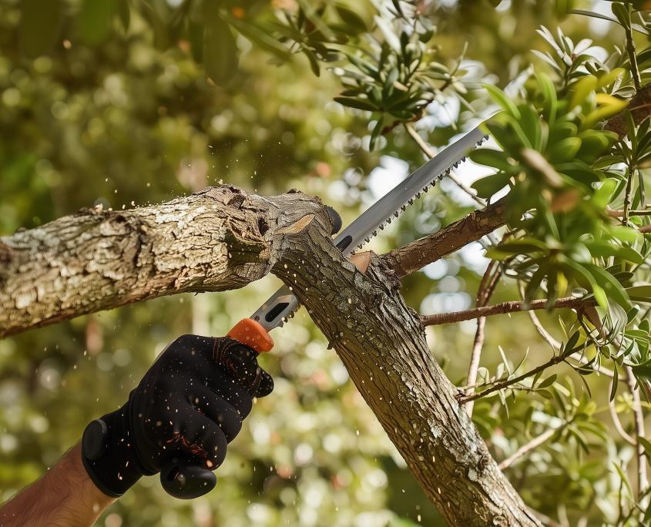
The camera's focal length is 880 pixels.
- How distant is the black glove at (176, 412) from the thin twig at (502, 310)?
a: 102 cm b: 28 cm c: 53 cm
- b
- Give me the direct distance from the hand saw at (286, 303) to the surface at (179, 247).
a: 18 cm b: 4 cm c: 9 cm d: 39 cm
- a
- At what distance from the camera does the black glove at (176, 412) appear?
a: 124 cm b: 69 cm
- b
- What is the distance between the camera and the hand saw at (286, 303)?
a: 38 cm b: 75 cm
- b
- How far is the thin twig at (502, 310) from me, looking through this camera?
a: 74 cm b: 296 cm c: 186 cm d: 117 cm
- a
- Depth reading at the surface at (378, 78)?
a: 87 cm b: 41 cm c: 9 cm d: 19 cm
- a
